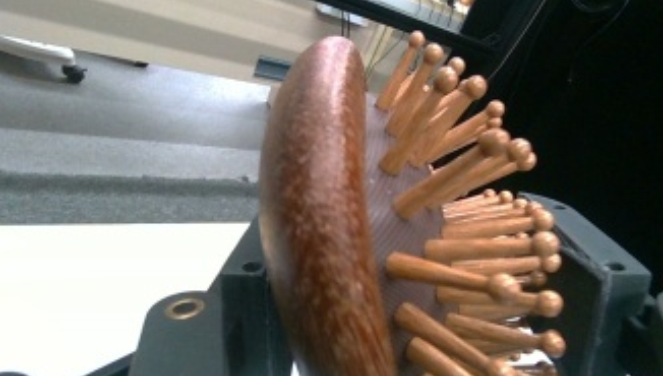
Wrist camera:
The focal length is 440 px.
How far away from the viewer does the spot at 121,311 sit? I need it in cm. 26.1 centimeters
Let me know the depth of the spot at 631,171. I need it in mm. 1110 millimeters
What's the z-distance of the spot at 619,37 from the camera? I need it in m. 1.145 meters
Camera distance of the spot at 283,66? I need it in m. 1.396 meters
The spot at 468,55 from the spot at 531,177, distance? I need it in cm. 44.3 centimeters
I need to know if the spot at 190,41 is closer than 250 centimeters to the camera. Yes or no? yes
